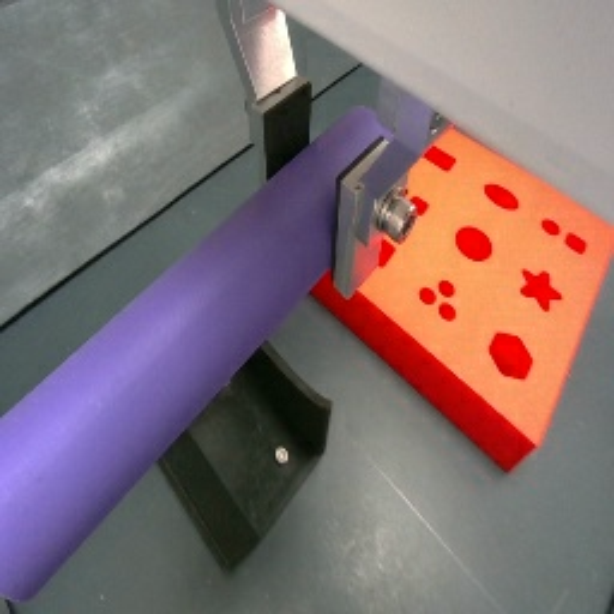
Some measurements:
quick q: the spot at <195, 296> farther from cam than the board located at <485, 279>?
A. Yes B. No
B.
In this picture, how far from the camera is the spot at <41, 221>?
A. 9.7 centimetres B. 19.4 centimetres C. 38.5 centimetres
C.
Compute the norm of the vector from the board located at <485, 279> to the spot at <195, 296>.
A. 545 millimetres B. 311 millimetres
B.
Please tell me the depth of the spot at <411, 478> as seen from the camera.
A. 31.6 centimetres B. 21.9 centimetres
A.
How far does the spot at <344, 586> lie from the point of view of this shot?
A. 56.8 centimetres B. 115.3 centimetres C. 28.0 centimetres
C.
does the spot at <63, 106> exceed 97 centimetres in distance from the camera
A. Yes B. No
B.
